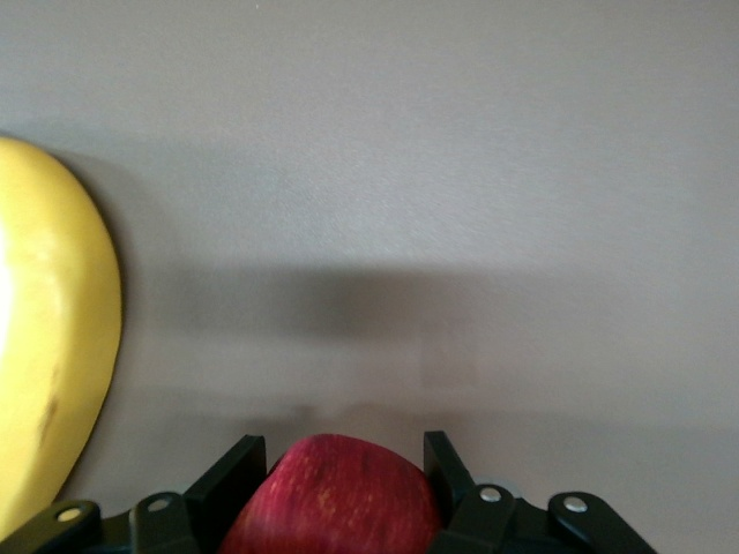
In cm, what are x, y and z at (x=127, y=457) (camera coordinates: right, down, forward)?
(-10.9, 7.8, 19.7)

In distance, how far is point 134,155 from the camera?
18.7 cm

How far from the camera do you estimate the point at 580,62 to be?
0.577 ft

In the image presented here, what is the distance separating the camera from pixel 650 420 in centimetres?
18.5

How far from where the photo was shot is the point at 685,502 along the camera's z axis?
0.614 ft

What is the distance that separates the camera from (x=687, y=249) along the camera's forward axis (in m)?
0.18

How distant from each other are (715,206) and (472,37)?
11.8 cm

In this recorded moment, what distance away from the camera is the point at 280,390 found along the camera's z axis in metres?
0.19

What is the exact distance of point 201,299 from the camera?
0.622ft

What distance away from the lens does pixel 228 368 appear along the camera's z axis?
0.19 m

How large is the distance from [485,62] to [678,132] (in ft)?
0.27

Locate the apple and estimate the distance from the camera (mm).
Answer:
(335, 498), 111 mm

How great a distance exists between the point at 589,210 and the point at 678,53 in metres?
0.07

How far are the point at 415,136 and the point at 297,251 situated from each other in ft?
0.22

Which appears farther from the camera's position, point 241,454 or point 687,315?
point 687,315

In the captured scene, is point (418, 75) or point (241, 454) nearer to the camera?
point (241, 454)

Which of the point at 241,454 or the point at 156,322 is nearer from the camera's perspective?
the point at 241,454

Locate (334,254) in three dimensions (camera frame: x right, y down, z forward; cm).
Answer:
(-1.6, -1.1, 18.6)
